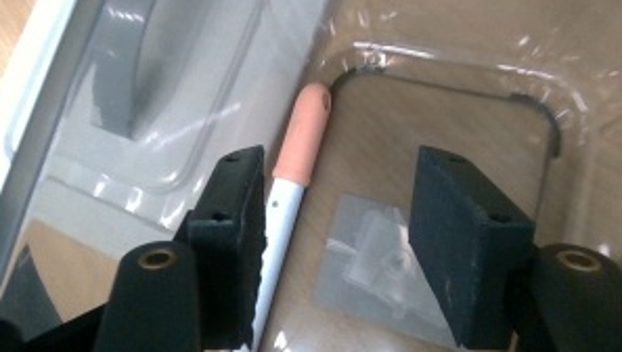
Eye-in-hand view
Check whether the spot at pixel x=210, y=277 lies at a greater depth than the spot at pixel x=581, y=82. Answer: no
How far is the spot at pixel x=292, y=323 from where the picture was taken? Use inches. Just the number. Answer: 8.2
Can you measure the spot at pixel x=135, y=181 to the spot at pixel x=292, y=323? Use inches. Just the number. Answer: 4.2
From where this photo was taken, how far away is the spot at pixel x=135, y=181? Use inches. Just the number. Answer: 9.1
